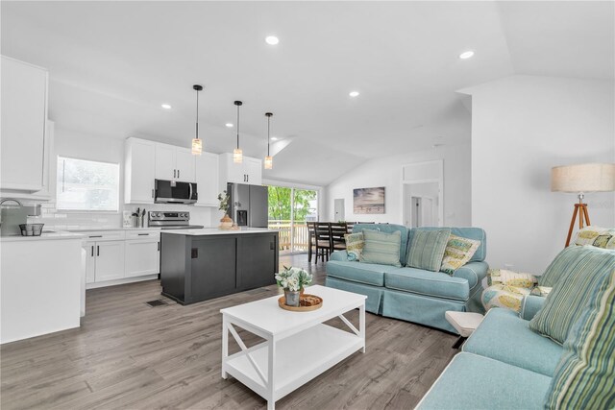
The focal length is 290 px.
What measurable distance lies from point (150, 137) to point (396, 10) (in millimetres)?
4604

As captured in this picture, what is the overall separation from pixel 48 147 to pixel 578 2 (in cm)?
590

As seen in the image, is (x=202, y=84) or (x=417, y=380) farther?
(x=202, y=84)

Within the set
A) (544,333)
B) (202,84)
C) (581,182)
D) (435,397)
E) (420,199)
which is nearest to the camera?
(435,397)

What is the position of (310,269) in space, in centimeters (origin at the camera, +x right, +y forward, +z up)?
(7, 579, -129)

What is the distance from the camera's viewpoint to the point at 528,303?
1838 millimetres

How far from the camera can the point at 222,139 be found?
5.85 metres

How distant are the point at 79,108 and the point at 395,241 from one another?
15.5ft

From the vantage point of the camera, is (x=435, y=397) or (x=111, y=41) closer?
(x=435, y=397)

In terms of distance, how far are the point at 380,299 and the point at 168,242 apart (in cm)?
274

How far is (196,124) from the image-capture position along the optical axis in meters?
4.85

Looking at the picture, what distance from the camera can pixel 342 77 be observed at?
11.5ft

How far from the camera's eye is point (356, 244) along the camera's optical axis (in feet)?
12.2

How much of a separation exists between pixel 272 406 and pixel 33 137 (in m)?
3.18

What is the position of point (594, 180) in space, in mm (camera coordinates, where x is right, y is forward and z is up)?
(2671, 2688, 233)

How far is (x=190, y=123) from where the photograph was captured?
201 inches

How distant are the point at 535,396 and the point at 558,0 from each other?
2.69m

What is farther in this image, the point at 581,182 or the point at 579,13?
the point at 581,182

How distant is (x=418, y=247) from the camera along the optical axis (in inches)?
128

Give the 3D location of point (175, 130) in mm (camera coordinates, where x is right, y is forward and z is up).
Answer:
(-2388, 5215, 1354)

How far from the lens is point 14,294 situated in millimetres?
2490

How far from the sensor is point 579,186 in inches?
107

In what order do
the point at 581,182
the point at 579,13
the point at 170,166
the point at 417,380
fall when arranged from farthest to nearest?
the point at 170,166 → the point at 581,182 → the point at 579,13 → the point at 417,380
